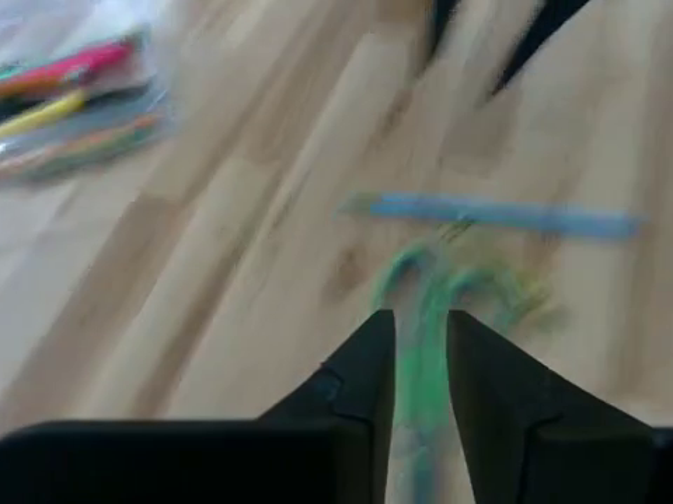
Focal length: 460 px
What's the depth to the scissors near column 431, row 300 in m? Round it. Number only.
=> 0.26
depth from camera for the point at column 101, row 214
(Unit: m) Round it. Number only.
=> 0.31
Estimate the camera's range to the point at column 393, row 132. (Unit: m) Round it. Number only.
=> 0.32
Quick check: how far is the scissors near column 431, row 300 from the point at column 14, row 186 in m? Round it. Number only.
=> 0.29
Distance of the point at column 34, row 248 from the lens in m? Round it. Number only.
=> 0.30
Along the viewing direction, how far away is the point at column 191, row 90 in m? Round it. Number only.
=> 0.35
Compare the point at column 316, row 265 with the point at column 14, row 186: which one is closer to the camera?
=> point at column 316, row 265
